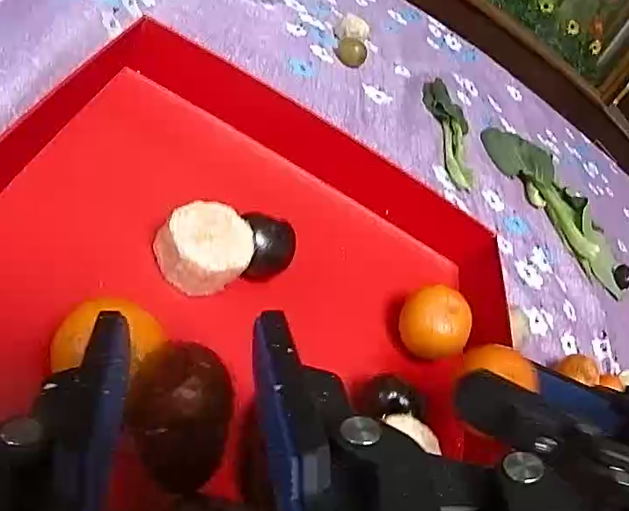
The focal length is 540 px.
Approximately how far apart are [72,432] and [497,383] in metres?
0.135

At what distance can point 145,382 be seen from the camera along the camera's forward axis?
0.137 m

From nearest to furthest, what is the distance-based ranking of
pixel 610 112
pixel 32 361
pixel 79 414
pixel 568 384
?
pixel 79 414 < pixel 32 361 < pixel 568 384 < pixel 610 112

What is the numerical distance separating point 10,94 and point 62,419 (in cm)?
18.4

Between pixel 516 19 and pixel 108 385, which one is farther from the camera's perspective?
pixel 516 19

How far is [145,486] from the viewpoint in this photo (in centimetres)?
15.0

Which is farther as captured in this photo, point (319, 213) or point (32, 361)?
point (319, 213)

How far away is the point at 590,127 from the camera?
5.037ft

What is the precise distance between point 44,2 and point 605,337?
47.8cm

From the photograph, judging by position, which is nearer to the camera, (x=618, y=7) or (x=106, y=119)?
(x=106, y=119)

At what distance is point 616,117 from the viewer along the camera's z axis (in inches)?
59.74

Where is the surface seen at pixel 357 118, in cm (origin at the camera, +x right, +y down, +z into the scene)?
(3.3, -9.7, 37.9)

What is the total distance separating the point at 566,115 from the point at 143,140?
1.585 meters

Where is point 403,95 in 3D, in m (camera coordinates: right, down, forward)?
(0.081, -0.135, 0.452)

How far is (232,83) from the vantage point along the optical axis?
26.7 centimetres

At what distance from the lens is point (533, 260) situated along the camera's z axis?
0.398 m

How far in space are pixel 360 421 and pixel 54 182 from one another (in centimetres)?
16.3

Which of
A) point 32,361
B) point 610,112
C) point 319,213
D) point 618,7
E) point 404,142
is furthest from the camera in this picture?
point 610,112

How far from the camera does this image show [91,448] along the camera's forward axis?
7.8cm

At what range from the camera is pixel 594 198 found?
2.103 ft

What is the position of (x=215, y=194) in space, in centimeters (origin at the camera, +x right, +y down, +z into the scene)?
(-4.6, -2.8, 24.7)

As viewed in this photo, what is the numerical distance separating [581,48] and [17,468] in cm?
172.8

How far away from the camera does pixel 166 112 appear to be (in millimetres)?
261
